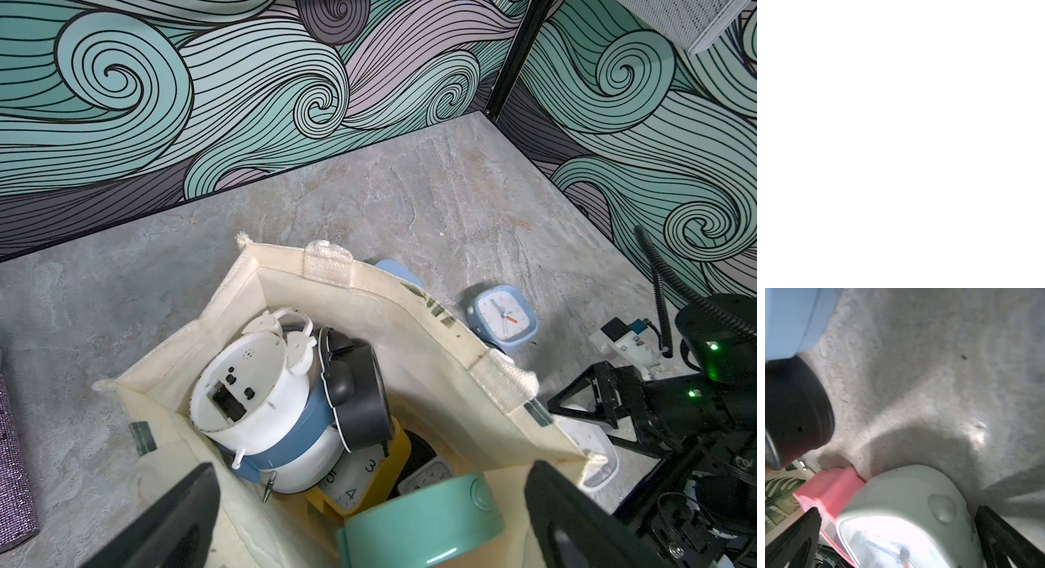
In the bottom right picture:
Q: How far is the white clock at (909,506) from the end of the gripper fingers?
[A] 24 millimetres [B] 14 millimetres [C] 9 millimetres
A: [A]
